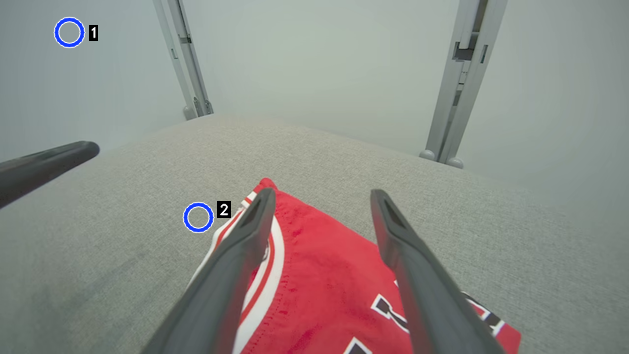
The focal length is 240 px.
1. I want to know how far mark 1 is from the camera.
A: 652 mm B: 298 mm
A
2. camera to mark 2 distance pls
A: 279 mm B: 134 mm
A
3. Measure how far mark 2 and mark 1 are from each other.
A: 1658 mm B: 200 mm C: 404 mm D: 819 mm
D
